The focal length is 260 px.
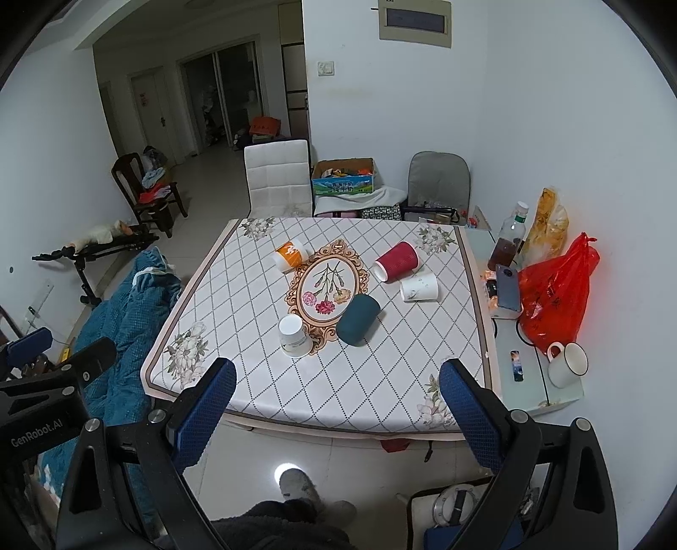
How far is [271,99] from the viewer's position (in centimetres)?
320.8

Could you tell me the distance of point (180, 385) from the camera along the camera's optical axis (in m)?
0.51

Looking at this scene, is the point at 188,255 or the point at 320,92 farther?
the point at 188,255

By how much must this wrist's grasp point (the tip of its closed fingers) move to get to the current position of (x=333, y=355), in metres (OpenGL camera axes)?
(-0.008, -0.115, -0.435)

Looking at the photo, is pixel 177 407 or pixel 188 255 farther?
pixel 188 255

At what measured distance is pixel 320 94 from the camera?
115.5 cm

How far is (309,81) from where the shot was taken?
1091 millimetres

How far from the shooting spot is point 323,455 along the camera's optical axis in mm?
982

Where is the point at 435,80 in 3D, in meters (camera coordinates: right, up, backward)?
(0.524, 1.093, -0.991)

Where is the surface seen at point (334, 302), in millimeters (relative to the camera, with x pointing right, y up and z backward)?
(-5, -40, -665)

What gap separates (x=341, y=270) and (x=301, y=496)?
0.91 meters

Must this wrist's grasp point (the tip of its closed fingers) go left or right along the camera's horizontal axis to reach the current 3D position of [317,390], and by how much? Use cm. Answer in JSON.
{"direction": "left", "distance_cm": 3.9}

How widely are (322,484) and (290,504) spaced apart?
0.24m

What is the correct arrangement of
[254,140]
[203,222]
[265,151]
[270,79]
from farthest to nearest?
[254,140]
[270,79]
[203,222]
[265,151]

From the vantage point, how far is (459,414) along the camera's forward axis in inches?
3.69

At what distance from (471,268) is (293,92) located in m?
3.85

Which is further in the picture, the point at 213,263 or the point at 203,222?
the point at 203,222

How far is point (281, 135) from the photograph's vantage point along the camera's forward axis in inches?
142.88

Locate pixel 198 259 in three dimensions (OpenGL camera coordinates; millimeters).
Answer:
(-1130, 219, -1919)

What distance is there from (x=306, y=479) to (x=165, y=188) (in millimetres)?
2512

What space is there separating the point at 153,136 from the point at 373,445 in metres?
4.98

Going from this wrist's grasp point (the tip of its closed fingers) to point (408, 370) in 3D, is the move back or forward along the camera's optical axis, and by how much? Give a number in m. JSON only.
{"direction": "forward", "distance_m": 0.400}

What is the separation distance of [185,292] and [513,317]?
3.132 ft

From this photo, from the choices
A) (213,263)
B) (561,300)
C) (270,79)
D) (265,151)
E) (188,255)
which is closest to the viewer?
(561,300)

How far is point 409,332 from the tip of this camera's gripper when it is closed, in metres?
0.50

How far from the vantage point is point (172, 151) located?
3573 millimetres

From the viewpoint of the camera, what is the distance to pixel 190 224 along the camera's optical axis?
2291mm
